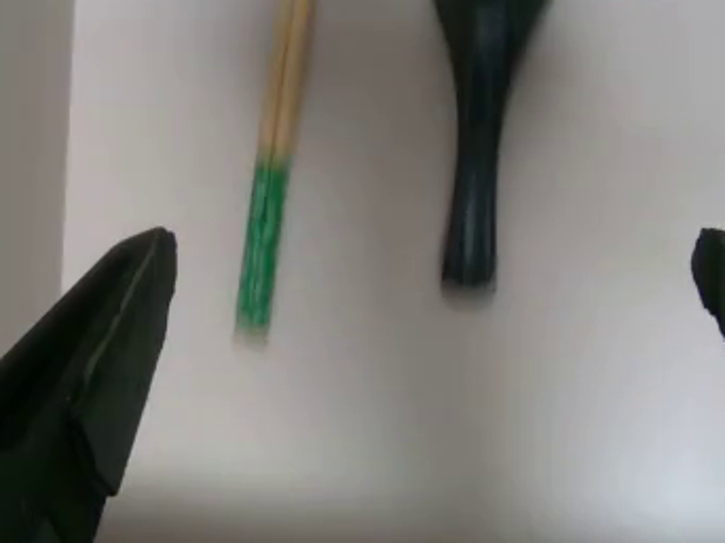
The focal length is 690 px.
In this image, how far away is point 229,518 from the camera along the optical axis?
298mm

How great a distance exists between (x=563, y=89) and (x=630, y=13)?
0.126 ft

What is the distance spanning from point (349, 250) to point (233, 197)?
0.05 m

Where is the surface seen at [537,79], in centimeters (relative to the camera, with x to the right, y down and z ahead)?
(6.9, -7.6, 26.8)

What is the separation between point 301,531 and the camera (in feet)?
0.97

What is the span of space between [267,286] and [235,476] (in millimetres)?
84

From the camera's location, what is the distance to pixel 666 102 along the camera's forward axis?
0.26 m

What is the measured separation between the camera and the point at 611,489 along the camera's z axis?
10.87 inches

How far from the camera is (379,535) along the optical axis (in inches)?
11.44

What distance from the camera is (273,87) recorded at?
0.27 metres

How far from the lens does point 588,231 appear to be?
0.884 feet

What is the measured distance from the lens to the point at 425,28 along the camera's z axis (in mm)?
271

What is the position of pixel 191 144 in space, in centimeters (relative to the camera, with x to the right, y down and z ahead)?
(-6.9, -5.2, 28.2)

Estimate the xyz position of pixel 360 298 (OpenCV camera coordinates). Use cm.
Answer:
(-0.1, 1.1, 28.4)

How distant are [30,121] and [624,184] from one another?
230mm

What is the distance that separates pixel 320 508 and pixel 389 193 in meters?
0.14

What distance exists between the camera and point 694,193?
0.862ft

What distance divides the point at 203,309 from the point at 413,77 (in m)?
0.13
